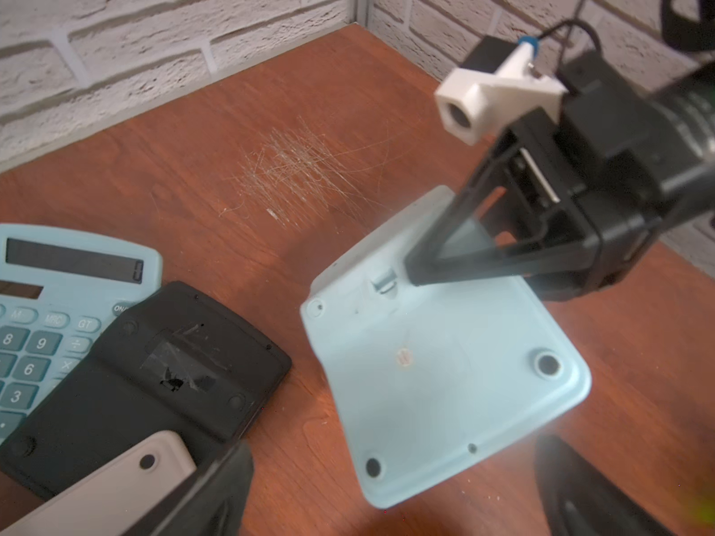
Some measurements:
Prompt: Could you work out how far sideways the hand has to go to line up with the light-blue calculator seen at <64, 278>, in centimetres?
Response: 25.1 cm left

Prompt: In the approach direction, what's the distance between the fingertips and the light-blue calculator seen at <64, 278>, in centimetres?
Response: About 14.0 cm

